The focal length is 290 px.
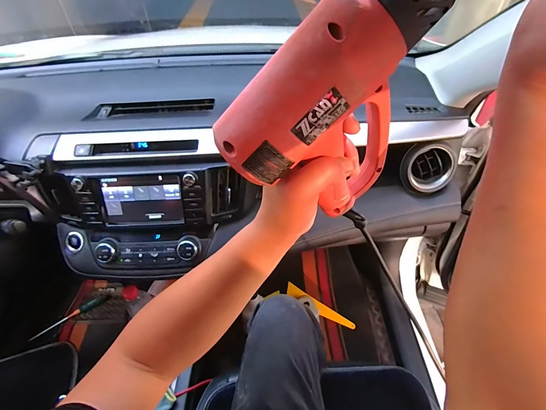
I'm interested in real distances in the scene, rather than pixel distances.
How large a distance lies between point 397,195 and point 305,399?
440 mm

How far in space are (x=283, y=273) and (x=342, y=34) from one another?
41.75 inches

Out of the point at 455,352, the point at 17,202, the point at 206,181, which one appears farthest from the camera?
the point at 17,202

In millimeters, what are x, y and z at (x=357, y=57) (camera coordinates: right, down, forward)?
(53, -93, 184)

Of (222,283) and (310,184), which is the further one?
(222,283)

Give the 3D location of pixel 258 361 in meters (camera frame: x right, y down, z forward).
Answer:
(-0.025, 0.264, 0.493)

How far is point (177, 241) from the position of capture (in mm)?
599

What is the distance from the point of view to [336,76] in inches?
7.45

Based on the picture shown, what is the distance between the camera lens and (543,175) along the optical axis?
18.9cm

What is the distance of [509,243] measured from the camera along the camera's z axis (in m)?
0.201

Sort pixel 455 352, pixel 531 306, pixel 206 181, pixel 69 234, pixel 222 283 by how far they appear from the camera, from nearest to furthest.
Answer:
pixel 531 306
pixel 455 352
pixel 222 283
pixel 206 181
pixel 69 234

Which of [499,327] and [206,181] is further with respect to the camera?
[206,181]

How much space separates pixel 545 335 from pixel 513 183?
99 mm

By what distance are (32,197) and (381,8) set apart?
70.0 centimetres

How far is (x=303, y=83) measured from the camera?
0.193 m

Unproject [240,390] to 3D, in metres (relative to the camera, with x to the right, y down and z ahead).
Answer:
(-0.058, 0.325, 0.512)

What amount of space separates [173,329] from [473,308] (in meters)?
0.295

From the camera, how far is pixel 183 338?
0.337 metres

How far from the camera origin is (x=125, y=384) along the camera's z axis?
31.5cm

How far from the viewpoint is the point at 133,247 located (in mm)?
604

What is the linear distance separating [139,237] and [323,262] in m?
0.774

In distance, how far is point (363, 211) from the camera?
0.620 metres

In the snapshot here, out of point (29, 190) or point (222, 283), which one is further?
point (29, 190)
